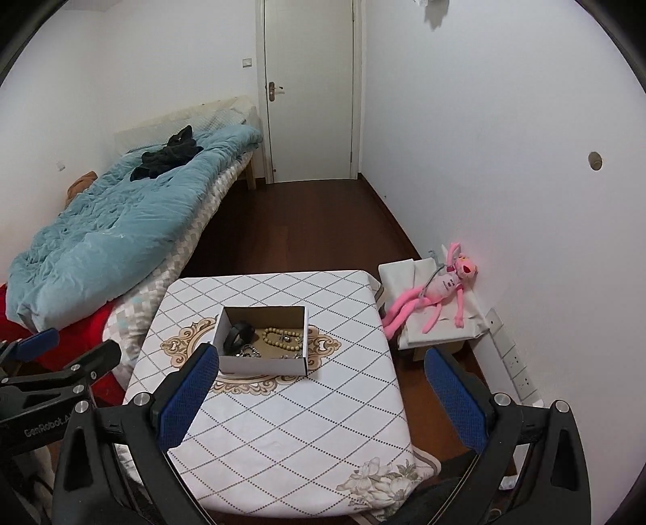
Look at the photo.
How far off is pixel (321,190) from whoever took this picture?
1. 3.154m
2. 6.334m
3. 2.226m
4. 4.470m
3. 2.226m
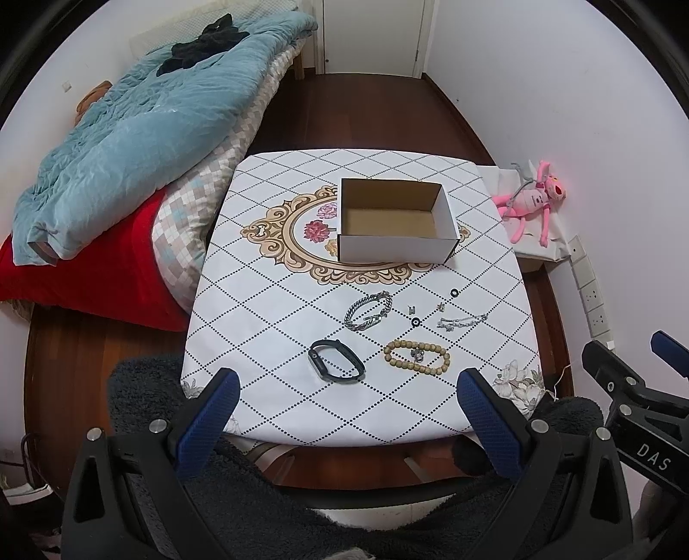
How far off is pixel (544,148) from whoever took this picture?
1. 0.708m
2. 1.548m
1. 0.708m
